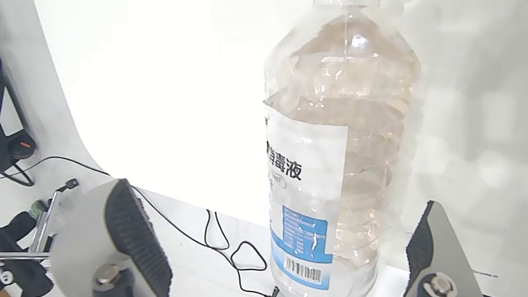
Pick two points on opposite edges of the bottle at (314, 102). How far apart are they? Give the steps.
Actual size: about 5.5 cm
Edge pixels: (265, 92), (403, 122)
Size in pixels = sqrt((403 - 265)^2 + (122 - 92)^2) = 141 px
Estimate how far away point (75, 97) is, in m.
0.262
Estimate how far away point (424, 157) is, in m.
0.158
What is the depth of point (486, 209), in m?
0.157
